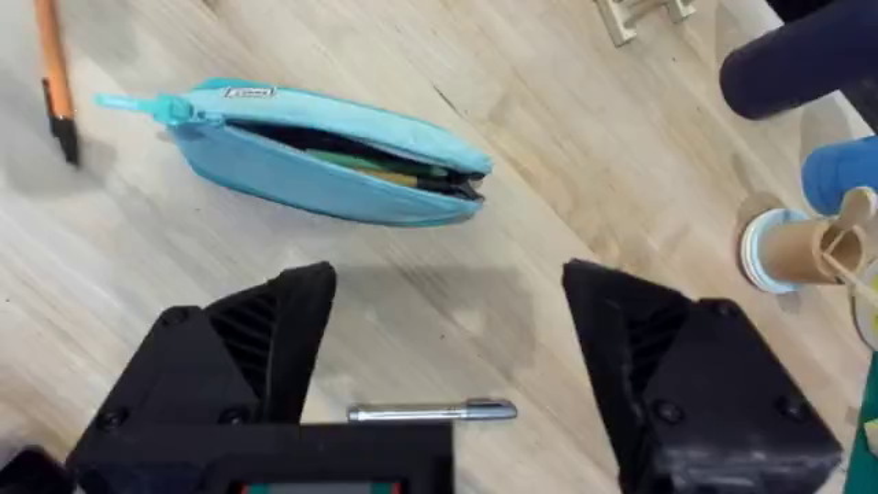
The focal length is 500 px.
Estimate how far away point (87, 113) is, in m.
0.378
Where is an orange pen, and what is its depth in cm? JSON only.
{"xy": [56, 88], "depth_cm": 36.7}
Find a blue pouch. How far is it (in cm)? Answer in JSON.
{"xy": [299, 129], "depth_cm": 34.9}
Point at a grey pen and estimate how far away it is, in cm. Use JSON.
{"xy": [483, 409], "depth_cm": 42.5}
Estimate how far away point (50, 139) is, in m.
0.372
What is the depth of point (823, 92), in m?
0.428
